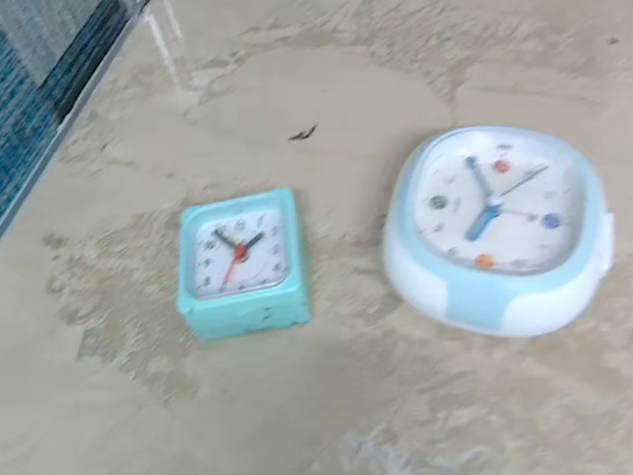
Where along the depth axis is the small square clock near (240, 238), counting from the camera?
10.4 inches

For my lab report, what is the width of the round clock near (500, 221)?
3.9 inches

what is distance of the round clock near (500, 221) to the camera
9.7 inches

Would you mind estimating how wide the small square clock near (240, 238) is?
2.4 inches

